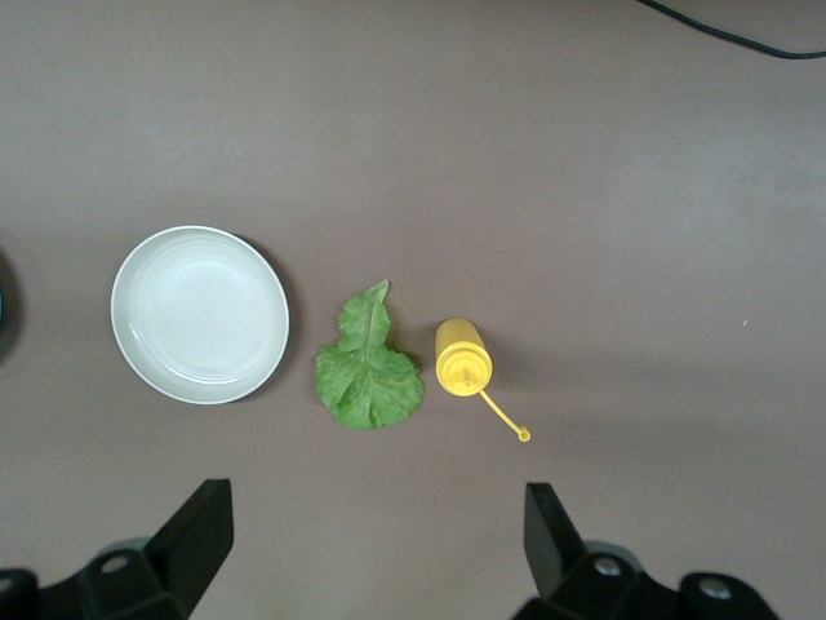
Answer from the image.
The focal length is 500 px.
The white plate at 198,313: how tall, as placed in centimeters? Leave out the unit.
2.1
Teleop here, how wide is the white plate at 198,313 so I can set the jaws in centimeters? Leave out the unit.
19.7
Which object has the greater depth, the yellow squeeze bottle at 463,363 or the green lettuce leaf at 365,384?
green lettuce leaf
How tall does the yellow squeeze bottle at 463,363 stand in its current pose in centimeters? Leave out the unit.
15.5
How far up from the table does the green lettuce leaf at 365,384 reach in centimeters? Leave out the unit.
2.2
